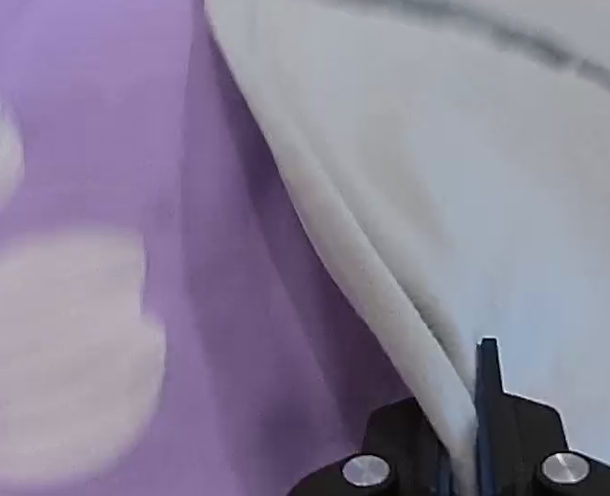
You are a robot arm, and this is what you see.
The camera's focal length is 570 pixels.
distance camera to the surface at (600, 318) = 20.9 cm
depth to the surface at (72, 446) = 14.1 cm
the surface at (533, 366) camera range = 18.3 cm
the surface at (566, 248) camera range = 23.1 cm
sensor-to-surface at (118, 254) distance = 18.4 cm
